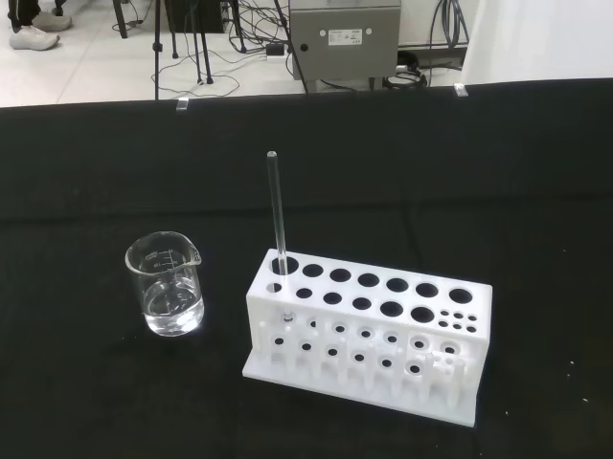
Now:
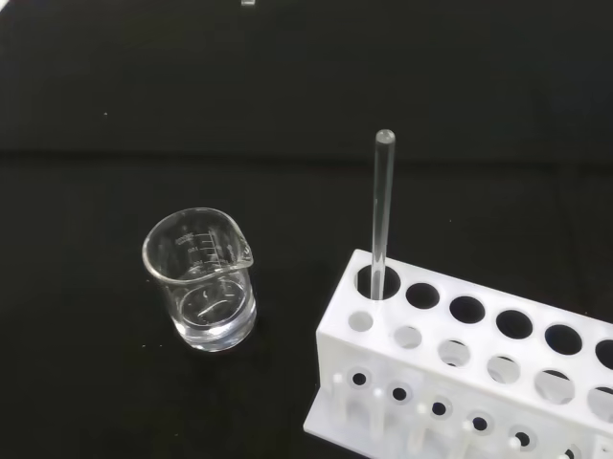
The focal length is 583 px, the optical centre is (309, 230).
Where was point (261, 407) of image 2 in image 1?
[211, 366]
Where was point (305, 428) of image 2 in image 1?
[243, 373]
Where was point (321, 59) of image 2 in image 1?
[239, 145]
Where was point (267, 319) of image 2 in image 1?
[213, 315]
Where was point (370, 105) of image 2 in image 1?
[277, 173]
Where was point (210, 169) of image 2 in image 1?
[161, 222]
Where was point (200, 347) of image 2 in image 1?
[165, 334]
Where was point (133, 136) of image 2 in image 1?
[100, 204]
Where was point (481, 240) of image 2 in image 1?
[357, 252]
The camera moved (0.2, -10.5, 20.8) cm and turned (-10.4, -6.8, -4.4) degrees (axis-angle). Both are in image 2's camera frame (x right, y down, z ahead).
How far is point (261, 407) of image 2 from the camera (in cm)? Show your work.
In image 1: (211, 366)
Lens distortion: small
With the camera's turn undone = (211, 366) rotated by (10.4, 6.8, 4.4) degrees = (277, 252)
Disparity in y = 252 − 407 = -155 px
Pixels from centre = 252 − 230 = 22 px
Depth = (focal length × move down − pixels from centre × move ahead) / disparity = (583 × (-10.5) − 22 × 20.8) / (-155) = (-6121.5 − 457.6) / (-155) = -6579.1 / (-155) = 42.4 cm
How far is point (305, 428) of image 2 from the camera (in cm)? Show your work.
In image 1: (243, 373)
Lens distortion: small
With the camera's turn undone = (243, 373) rotated by (10.4, 6.8, 4.4) degrees = (307, 261)
Disparity in y = 261 − 428 = -167 px
Pixels from centre = 261 − 230 = 31 px
Depth = (focal length × move down − pixels from centre × move ahead) / disparity = (583 × (-10.5) − 31 × 20.8) / (-167) = (-6121.5 − 644.8) / (-167) = -6766.3 / (-167) = 40.5 cm
